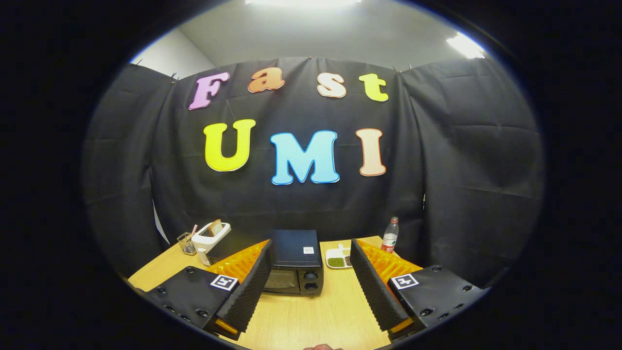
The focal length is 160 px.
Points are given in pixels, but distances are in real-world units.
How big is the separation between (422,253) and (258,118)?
143.1 centimetres

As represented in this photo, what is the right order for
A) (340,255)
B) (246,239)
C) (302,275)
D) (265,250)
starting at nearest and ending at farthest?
(265,250) → (302,275) → (246,239) → (340,255)

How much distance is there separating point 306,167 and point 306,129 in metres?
0.24

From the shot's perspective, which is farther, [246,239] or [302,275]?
[246,239]

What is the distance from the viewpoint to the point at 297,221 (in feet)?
2.71

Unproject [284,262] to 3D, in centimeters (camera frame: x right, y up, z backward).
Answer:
(-8.2, -25.3, -34.3)

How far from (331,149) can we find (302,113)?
0.957 feet

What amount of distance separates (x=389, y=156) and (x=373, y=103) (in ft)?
1.36

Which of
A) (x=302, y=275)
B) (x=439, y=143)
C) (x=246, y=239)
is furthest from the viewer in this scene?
(x=439, y=143)

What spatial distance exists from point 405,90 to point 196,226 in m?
1.67

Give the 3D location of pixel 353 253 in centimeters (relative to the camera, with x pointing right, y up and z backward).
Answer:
(3.6, -8.4, -13.1)

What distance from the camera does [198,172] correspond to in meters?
0.73

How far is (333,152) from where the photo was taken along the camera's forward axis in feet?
2.78

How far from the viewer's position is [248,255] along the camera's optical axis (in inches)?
4.04

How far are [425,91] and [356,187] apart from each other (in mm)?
960

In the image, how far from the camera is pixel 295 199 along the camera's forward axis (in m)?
0.82

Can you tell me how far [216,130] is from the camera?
0.74 meters

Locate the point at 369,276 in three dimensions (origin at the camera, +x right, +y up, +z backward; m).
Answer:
(0.037, -0.078, -0.081)

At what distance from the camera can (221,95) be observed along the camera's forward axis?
0.73 metres

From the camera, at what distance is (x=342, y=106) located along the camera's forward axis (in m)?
0.84

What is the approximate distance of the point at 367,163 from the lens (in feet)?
2.84

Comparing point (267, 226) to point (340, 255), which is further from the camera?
point (267, 226)

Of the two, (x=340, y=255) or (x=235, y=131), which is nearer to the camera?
(x=340, y=255)
